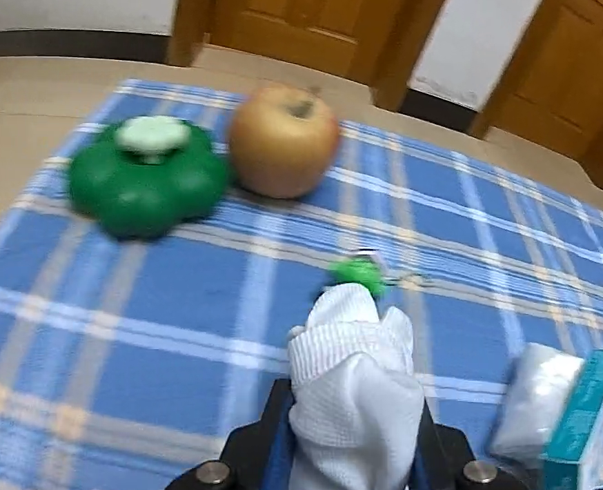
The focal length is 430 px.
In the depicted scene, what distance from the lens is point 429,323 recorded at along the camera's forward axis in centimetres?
21.9

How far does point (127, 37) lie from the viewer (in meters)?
1.49

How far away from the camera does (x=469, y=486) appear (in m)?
0.07

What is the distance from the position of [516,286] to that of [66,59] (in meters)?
1.90

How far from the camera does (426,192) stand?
310mm

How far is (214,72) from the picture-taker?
5.289 ft

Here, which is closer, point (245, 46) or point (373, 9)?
point (373, 9)

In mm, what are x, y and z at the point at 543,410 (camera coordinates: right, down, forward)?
(109, 74, 159)

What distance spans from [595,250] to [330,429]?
1.191ft

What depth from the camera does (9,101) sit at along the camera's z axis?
1.24 metres

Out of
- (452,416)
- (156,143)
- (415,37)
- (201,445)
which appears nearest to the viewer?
(201,445)

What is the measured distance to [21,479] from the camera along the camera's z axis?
0.383 ft

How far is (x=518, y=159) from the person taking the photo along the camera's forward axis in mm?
1787

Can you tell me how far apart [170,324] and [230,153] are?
10.5 centimetres

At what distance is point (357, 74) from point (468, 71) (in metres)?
0.50

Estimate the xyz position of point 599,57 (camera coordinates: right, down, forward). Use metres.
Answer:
(1.451, -1.002, 1.602)

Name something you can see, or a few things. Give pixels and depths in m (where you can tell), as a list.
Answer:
- small green toy keychain (358, 273)
- apple (285, 149): 0.228 m
- blue plaid tablecloth (151, 325): 0.181 m
- white wrapped pack (530, 404): 0.165 m
- green flower-shaped container (147, 177): 0.211 m
- crumpled white cloth (354, 408): 0.087 m
